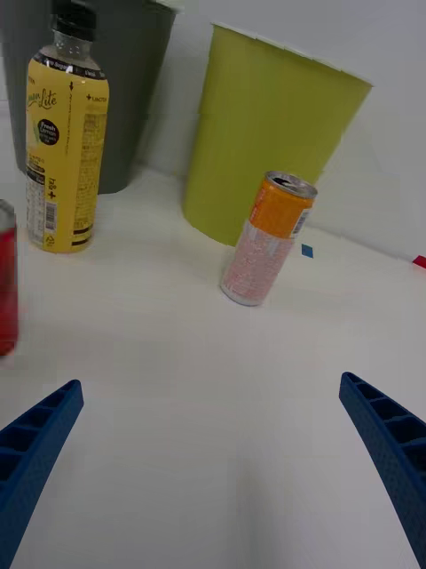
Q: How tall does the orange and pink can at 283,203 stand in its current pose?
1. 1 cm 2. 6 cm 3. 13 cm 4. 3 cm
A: 3. 13 cm
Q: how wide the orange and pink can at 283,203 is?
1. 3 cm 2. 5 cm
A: 2. 5 cm
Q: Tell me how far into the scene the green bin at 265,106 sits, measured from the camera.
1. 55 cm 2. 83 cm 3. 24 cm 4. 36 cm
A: 4. 36 cm
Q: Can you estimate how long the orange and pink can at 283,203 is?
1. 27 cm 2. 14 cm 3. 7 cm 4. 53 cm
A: 2. 14 cm
